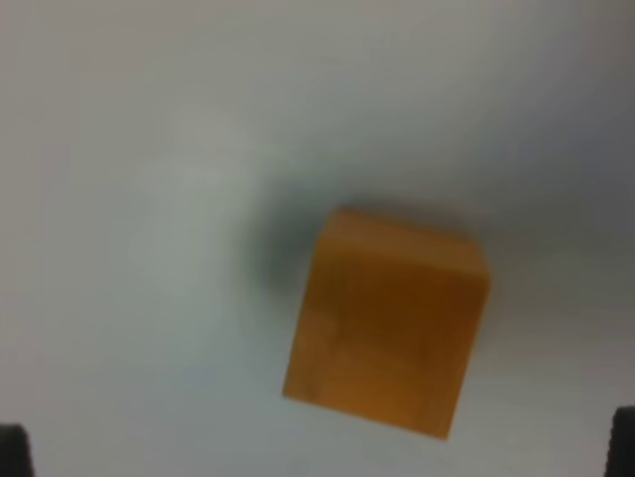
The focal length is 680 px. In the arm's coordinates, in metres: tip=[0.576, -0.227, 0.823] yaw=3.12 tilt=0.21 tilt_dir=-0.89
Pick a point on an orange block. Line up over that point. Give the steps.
Orange block: at (398, 289)
Spot straight below the gripper: (329, 376)
Error right in the image ≈ 0.015 m
Error up in the image ≈ 0.021 m
Image right, in the arm's axes = (cos(yaw), sin(yaw)) = (cos(3.12), sin(3.12)) = (-1.000, 0.022)
Image up, in the arm's axes = (-sin(yaw), cos(yaw)) = (-0.022, -1.000)
Move = error right * image right + error up * image up = 0.015 * (-1.000, 0.022) + 0.021 * (-0.022, -1.000) = (-0.015, -0.021) m
New position = tip + move = (0.576, -0.227) + (-0.015, -0.021) = (0.561, -0.248) m
Distance to move = sqrt((-0.015)^2 + (-0.021)^2) = 0.026 m
Lined up before the move (within 0.02 m)? 0.026 >= 0.02, so no
